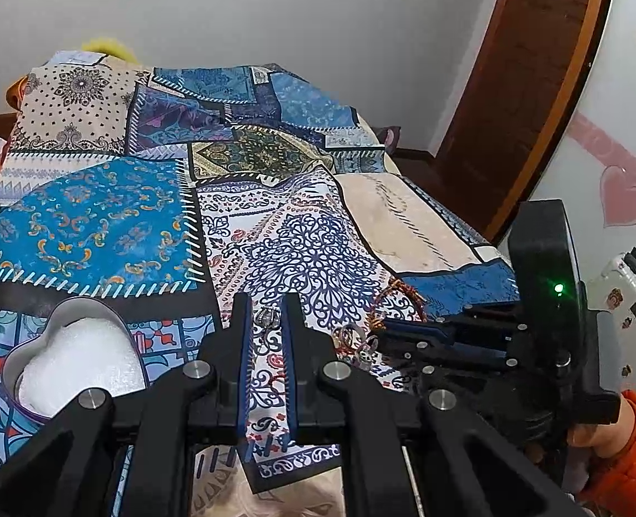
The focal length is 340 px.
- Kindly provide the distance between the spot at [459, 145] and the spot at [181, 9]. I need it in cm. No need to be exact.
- About 181cm
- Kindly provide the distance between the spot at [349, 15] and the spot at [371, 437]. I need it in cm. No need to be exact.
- About 178cm
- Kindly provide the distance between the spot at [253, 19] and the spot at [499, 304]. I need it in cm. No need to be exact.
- About 149cm
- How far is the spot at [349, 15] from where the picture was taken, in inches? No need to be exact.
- About 53in
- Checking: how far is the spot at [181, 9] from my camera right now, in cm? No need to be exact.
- About 103cm
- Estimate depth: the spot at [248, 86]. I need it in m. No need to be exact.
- About 0.76m
